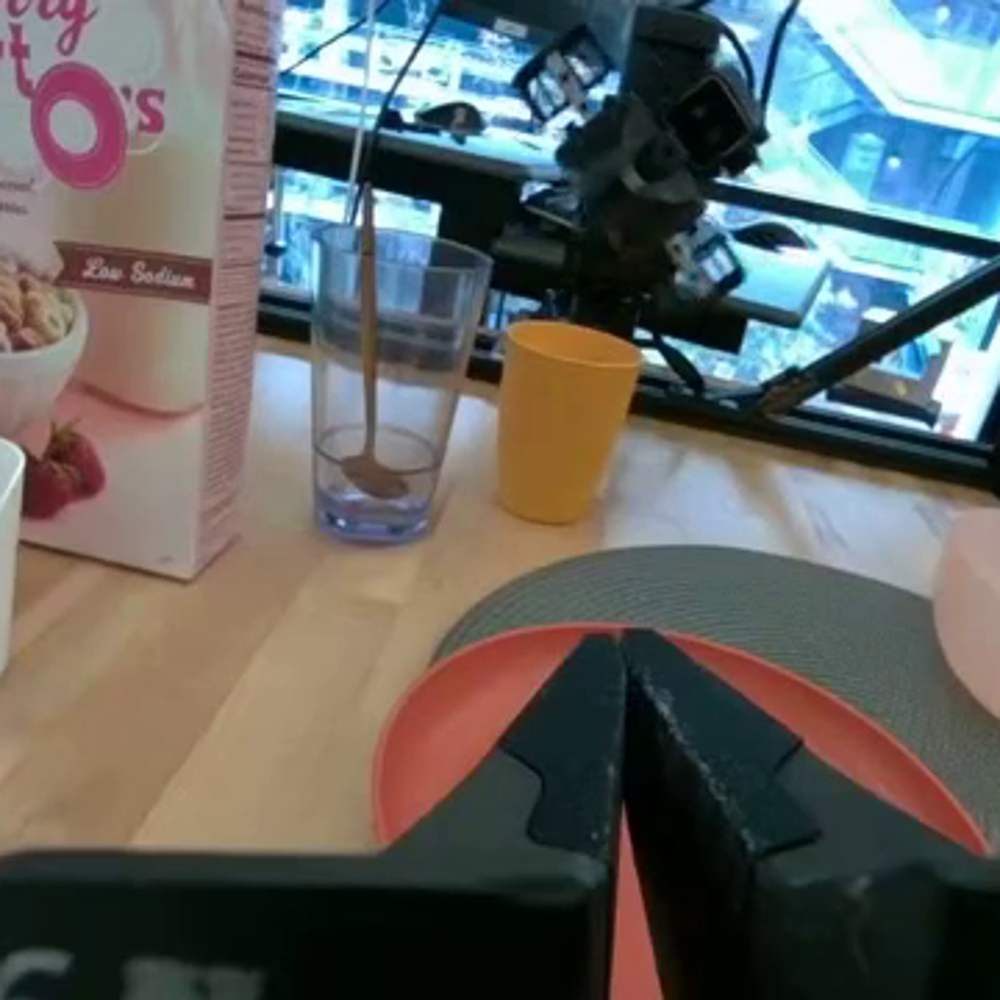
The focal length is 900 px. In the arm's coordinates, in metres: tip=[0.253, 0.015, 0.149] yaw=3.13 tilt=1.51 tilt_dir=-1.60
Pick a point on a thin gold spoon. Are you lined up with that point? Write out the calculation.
Thin gold spoon: pixel (370, 348)
Going straight down, the gripper lands: below the picture
Offset right in the picture ≈ -0.074 m
Offset up in the picture ≈ 0.316 m
Picture right, in the arm's axes = (cos(yaw), sin(yaw)) = (cos(3.13), sin(3.13)) = (-1.000, 0.012)
Picture up, in the arm's axes = (-sin(yaw), cos(yaw)) = (-0.012, -1.000)
Move = offset right × picture right + offset up × picture up = -0.074 × (-1.000, 0.012) + 0.316 × (-0.012, -1.000) = (0.070, -0.317) m
New position = tip + move = (0.253, 0.015) + (0.070, -0.317) = (0.323, -0.302) m
Length of the move = √(0.070² + (-0.317)²) = 0.325 m
Lined up (within 0.02 m)? 0.325 ≥ 0.02, so no
